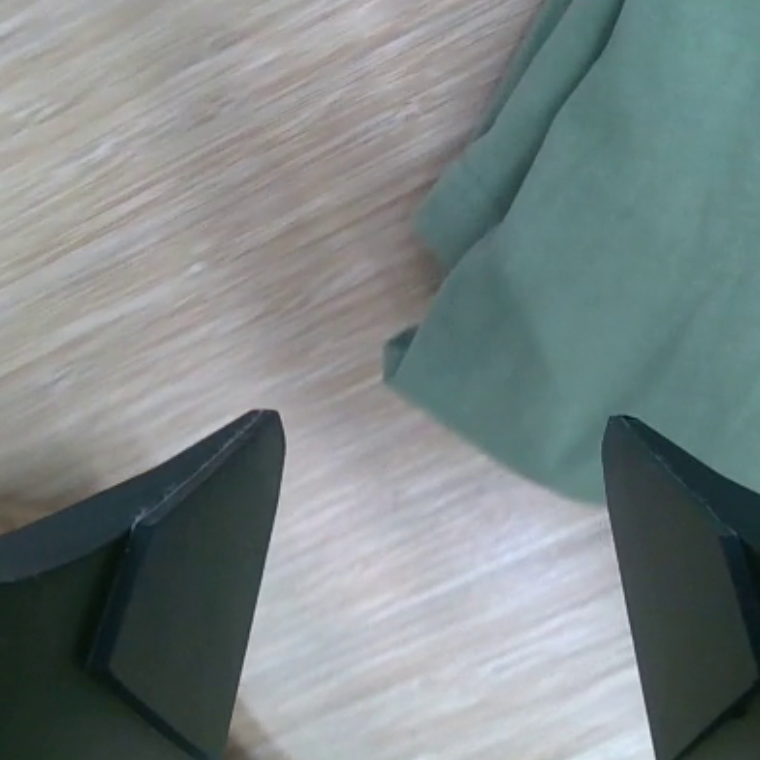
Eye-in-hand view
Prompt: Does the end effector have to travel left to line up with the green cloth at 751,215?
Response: no

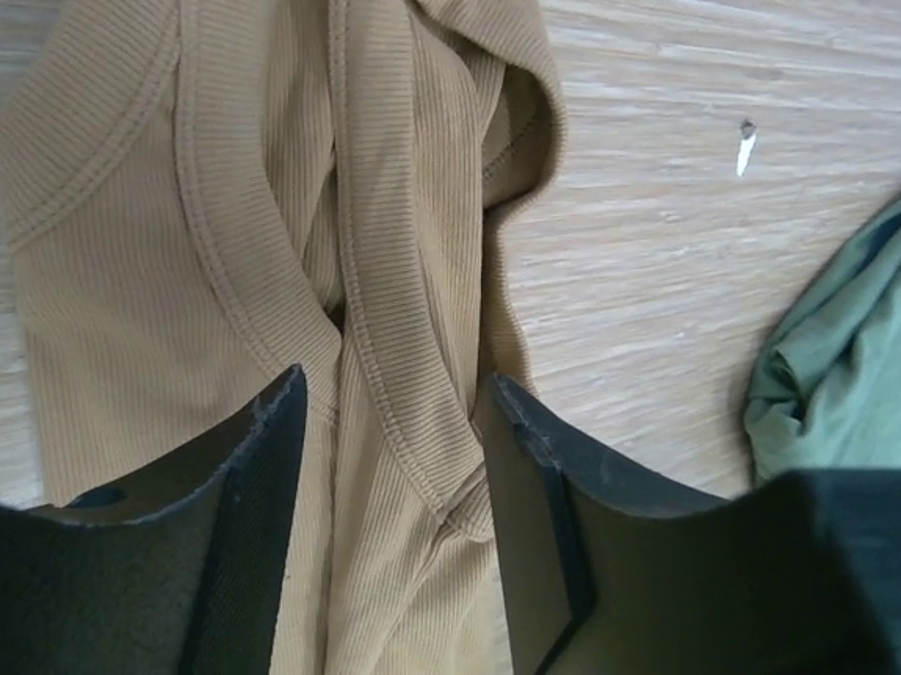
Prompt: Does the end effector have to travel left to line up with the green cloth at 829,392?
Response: no

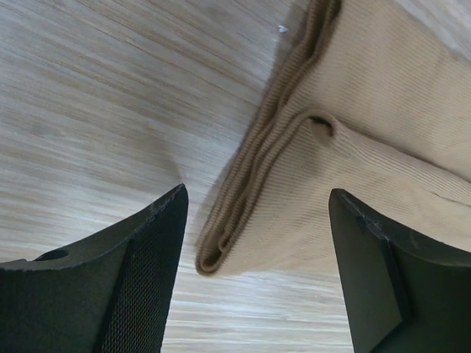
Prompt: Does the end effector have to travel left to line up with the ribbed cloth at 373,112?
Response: no

